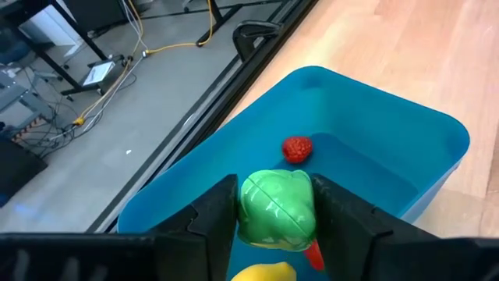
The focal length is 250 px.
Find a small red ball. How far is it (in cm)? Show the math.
Pixel: (297, 145)
Edge pixels: (282, 150), (311, 150)
Apparent span = 311 - 282 = 29 px
True span ≈ 2.4 cm
Distance = focal length × true span / apparent span = 250 × 2.4 / 29 = 20.7 cm
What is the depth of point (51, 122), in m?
2.599
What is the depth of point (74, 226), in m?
1.557
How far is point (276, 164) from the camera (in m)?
0.234
